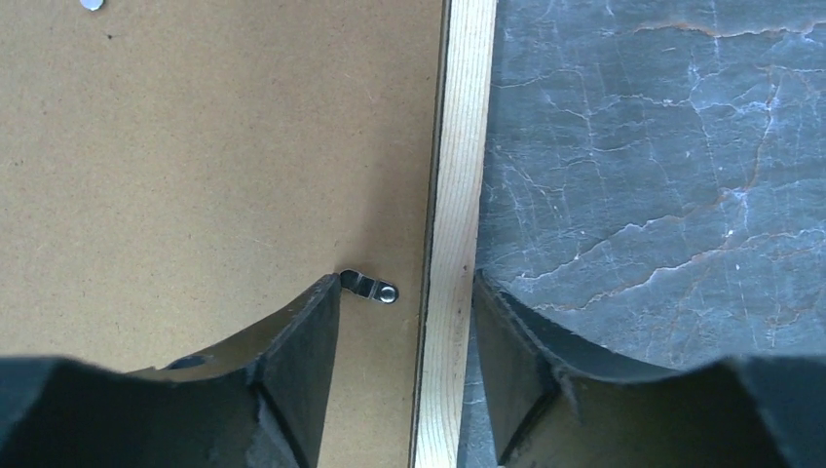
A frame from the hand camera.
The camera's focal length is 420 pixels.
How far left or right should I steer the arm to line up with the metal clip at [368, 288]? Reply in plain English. Lining my fingers up with the metal clip at [368, 288] takes a sideways move of 0.014 metres left.
